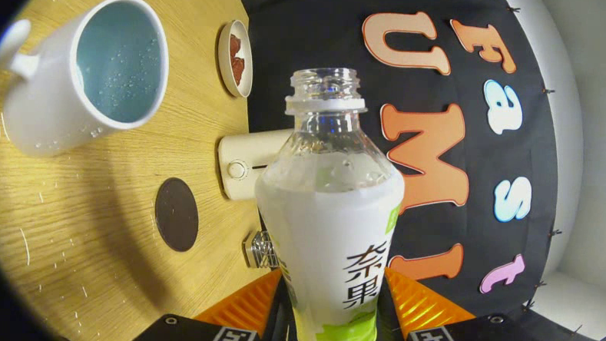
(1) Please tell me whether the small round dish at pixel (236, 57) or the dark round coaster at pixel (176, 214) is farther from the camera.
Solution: small round dish
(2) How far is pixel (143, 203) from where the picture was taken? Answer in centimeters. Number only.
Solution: 22.1
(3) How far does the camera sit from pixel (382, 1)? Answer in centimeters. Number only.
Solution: 69.1
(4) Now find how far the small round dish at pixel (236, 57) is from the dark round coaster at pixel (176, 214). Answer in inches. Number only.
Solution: 15.8
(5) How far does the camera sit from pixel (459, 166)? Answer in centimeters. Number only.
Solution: 69.5
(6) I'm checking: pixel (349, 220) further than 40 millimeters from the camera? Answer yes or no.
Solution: Yes
